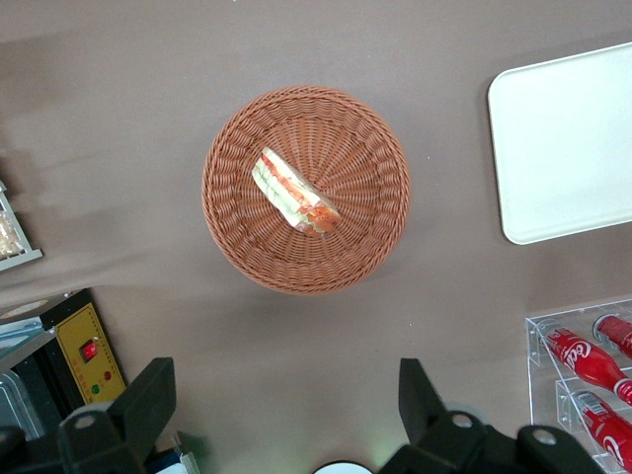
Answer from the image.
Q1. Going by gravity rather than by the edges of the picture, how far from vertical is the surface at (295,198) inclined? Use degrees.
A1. 43 degrees

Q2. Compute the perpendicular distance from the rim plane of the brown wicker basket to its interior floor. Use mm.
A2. 45 millimetres

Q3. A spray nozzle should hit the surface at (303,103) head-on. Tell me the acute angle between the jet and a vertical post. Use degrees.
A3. 61 degrees

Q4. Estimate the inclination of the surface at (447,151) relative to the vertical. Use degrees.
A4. 90 degrees

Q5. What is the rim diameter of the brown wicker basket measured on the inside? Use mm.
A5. 273 millimetres

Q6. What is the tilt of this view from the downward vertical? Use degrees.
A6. 12 degrees

